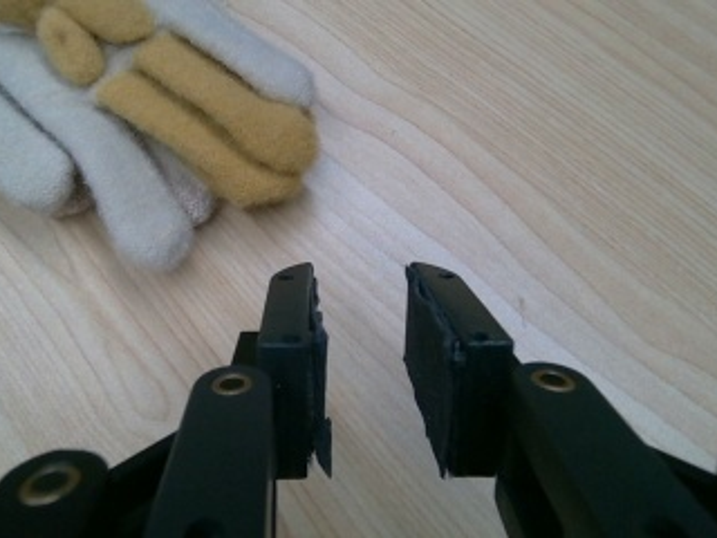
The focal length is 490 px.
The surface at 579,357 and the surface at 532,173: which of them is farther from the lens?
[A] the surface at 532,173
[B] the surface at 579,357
[A]
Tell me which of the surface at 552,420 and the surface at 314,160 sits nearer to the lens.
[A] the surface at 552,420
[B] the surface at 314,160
[A]
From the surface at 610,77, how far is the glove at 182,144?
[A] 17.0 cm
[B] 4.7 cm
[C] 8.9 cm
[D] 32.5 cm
[A]
